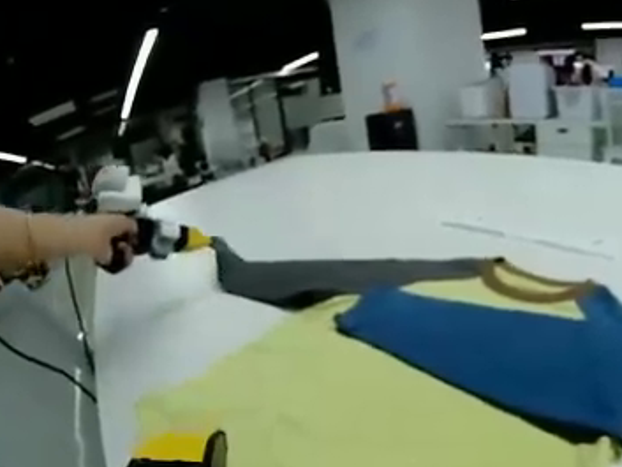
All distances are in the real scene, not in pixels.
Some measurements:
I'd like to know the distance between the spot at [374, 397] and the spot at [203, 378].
The segment joining the spot at [374, 397] and the spot at [203, 378] has a length of 0.182 meters.

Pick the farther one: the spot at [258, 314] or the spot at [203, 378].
Of the pair the spot at [258, 314] and the spot at [203, 378], the one farther out is the spot at [258, 314].

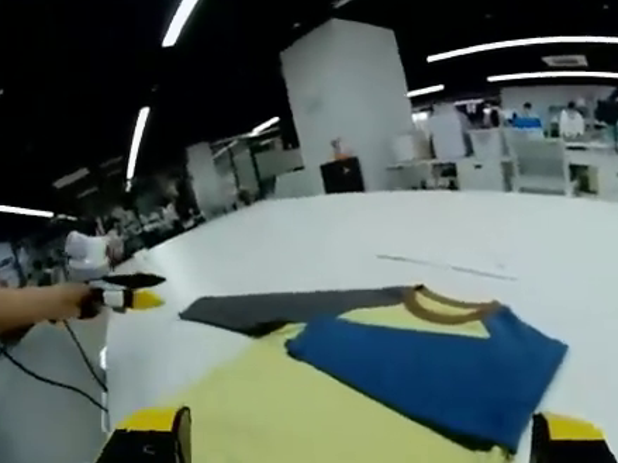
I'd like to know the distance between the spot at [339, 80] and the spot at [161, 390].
The segment joining the spot at [339, 80] and the spot at [161, 390] has a length of 3.133 meters.

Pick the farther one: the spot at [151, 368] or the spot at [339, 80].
Of the pair the spot at [151, 368] and the spot at [339, 80], the one farther out is the spot at [339, 80].

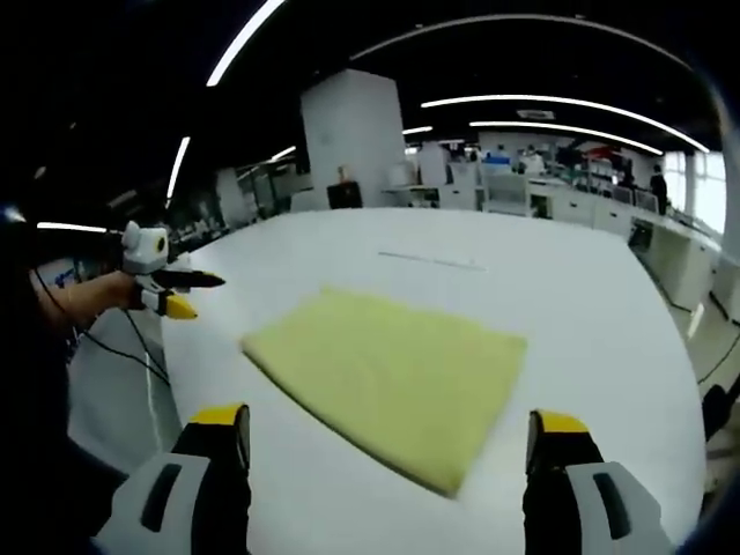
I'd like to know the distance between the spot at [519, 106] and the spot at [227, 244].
The segment joining the spot at [519, 106] and the spot at [227, 244] has a length of 6.718 meters.

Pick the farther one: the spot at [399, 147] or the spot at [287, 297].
Of the pair the spot at [399, 147] and the spot at [287, 297], the one farther out is the spot at [399, 147].

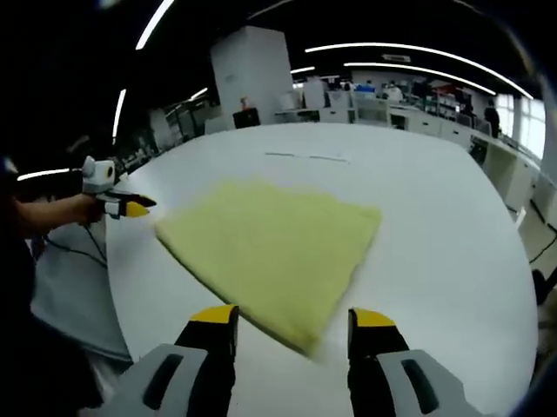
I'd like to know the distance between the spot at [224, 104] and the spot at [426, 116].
The segment joining the spot at [224, 104] and the spot at [426, 116] has a length of 3.216 meters.

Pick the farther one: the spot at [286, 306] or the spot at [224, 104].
Of the pair the spot at [286, 306] and the spot at [224, 104], the one farther out is the spot at [224, 104].

